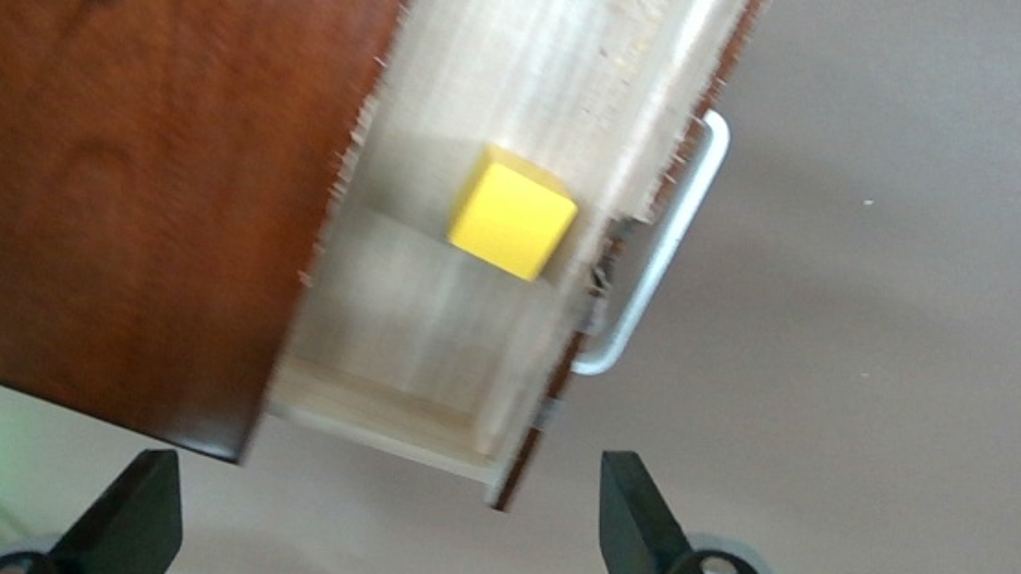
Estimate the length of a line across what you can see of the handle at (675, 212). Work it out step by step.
Physical span: about 16.1 cm
Opposite edges: (589, 375), (724, 121)
Apparent span = sqrt((724 - 589)^2 + (375 - 121)^2) = 288 px
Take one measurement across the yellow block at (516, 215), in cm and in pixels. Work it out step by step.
Physical span: about 5.5 cm
Opposite edges: (464, 190), (560, 237)
Apparent span = sqrt((560 - 464)^2 + (237 - 190)^2) = 107 px
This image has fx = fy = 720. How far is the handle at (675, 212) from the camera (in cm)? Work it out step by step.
Depth = focal length * physical span / apparent span = 720 * 16.1 / 288 = 40.3 cm
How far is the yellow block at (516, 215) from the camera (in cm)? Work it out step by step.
Depth = focal length * physical span / apparent span = 720 * 5.5 / 107 = 37.0 cm
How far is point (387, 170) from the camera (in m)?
0.409
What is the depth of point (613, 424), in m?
0.591
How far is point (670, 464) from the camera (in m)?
0.602
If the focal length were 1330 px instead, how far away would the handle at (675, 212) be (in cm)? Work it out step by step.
Depth = focal length * physical span / apparent span = 1330 * 16.1 / 288 = 74.4 cm
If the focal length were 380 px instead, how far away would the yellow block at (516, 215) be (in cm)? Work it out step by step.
Depth = focal length * physical span / apparent span = 380 * 5.5 / 107 = 19.5 cm
